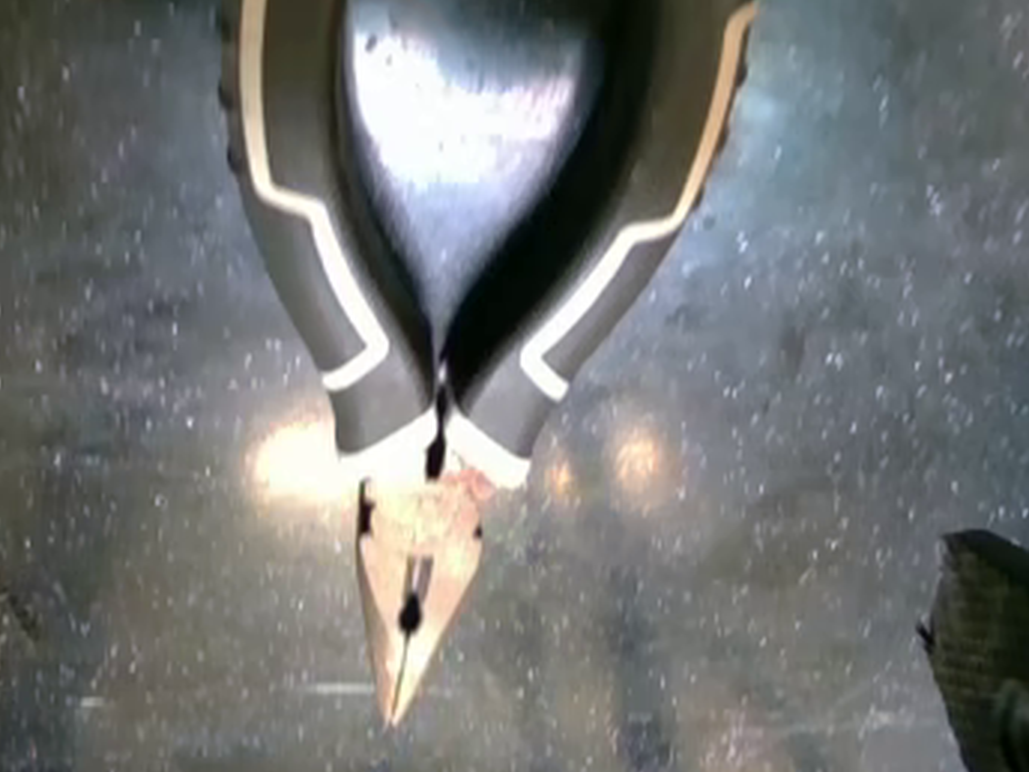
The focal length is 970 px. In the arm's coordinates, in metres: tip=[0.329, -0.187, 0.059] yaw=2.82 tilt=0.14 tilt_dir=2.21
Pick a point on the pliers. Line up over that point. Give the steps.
Pliers: pixel (438, 411)
Where the gripper would land: (427, 381)
Error right in the picture ≈ 0.001 m
Error up in the picture ≈ -0.012 m
Picture right, in the arm's axes = (cos(yaw), sin(yaw)) = (cos(2.82), sin(2.82)) = (-0.949, 0.316)
Picture up, in the arm's axes = (-sin(yaw), cos(yaw)) = (-0.316, -0.949)
Move = error right × picture right + error up × picture up = 0.001 × (-0.949, 0.316) + (-0.012) × (-0.316, -0.949) = (0.003, 0.012) m
Goal = tip + move = (0.329, -0.187) + (0.003, 0.012) = (0.332, -0.175) m
Distance to move = √(0.003² + 0.012²) = 0.012 m
Lined up before moving (within 0.02 m)? 0.012 < 0.02, so yes
